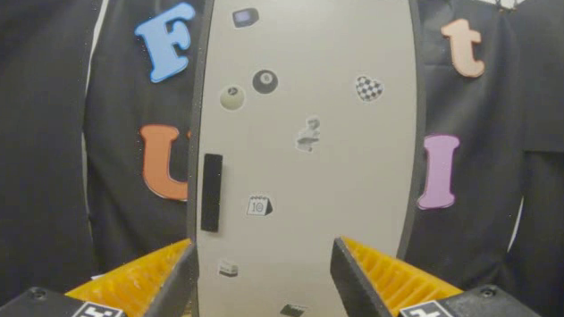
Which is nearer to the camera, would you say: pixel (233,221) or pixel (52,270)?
pixel (233,221)
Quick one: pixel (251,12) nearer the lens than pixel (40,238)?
Yes.
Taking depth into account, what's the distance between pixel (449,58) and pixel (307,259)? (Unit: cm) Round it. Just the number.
98
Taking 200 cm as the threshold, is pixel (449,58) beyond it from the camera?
No.
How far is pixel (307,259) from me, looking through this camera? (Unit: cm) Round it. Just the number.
48
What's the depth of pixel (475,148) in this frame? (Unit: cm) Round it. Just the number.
93
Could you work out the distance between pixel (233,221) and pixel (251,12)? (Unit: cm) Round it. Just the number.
43
